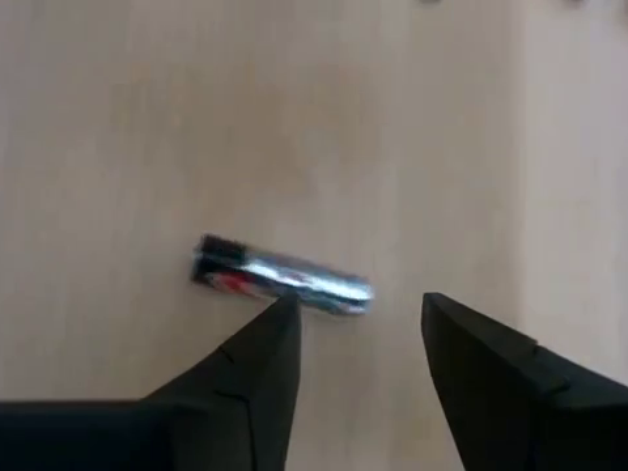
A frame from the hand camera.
The small battery seen at x=246, y=270 left of the gripper? Answer yes or no. -> yes
From the wrist camera's point of view, how high or low is the small battery seen at x=246, y=270 relative to the gripper's aim? -> 0.008 m up
Along the direction of approach, how far does the small battery seen at x=246, y=270 lie ahead of the tips? -> about 0.008 m
